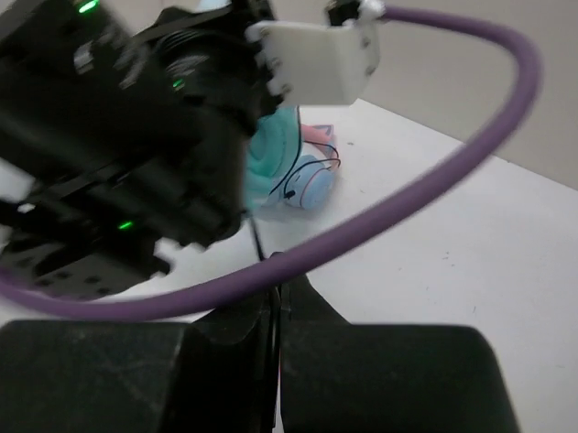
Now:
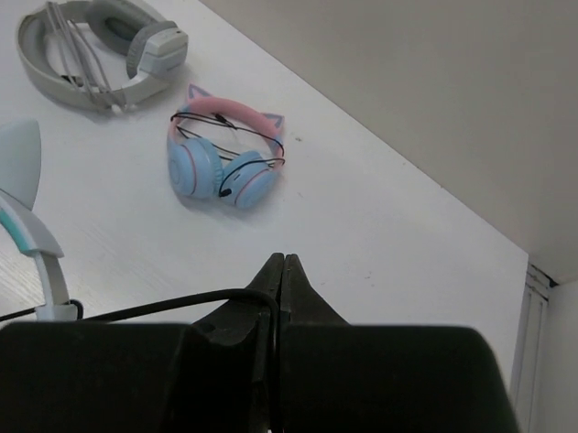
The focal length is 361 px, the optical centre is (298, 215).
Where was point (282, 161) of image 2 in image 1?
[338, 162]
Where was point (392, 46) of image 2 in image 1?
[423, 35]
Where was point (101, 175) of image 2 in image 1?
hidden
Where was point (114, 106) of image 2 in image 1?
hidden
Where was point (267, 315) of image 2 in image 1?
on the gripper
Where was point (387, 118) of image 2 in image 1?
[434, 106]
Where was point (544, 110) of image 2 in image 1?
out of view
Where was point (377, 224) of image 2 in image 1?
[445, 207]
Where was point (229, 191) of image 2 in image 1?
[293, 193]
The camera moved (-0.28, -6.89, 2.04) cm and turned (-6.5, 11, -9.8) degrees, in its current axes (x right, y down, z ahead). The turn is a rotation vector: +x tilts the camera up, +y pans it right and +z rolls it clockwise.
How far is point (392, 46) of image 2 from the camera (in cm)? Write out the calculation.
Match in image 1: (423, 35)
Lens distortion: small
With the camera's turn undone = (423, 35) rotated by (6.5, -11, 9.8) degrees = (387, 12)
Parallax in y = 12 - 46 = -34 px
Pixels from centre = 12 - 215 = -203 px
Depth = (focal length * move down - pixels from centre * move ahead) / parallax = (361 * (-6.89) - (-203) * 2.04) / (-34) = (-2487.29 - (-414.12)) / (-34) = -2073.17 / (-34) = 61.0 cm
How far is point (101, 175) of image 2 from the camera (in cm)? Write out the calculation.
Match in image 1: hidden, so can't triangulate
Estimated depth: about 48.6 cm
